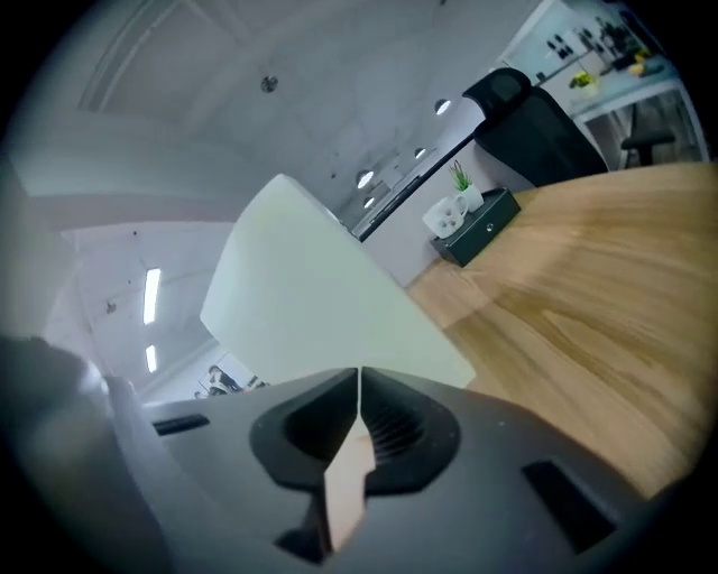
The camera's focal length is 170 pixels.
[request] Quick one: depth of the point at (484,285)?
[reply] That's 285 millimetres.
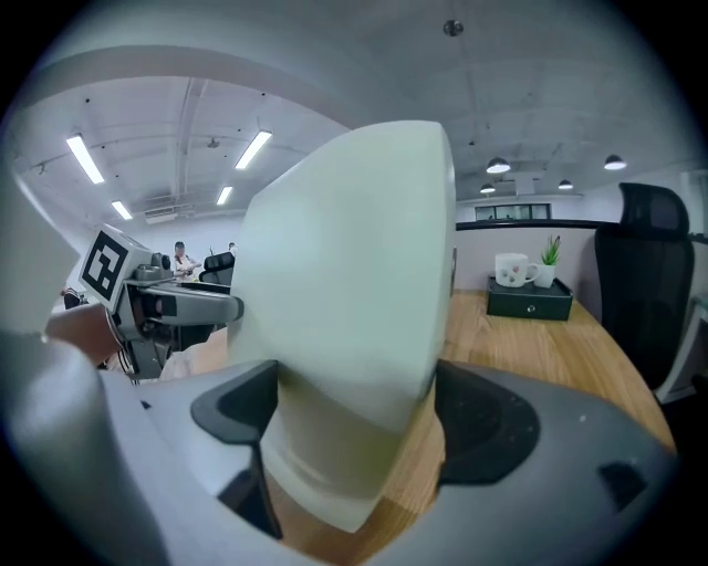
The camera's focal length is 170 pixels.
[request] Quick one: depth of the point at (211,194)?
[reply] That's 3778 millimetres.
